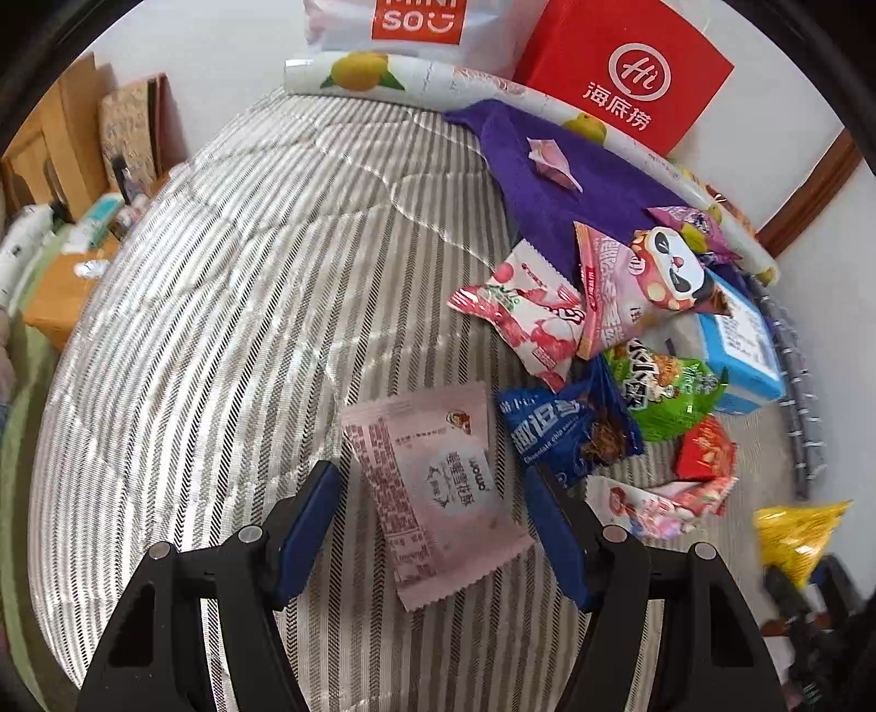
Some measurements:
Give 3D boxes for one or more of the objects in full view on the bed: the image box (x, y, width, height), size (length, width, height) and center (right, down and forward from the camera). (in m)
1. pink snack packet: [341, 383, 192, 228]; [0.079, 0.051, 0.020]; [0.000, 0.049, 0.115] m

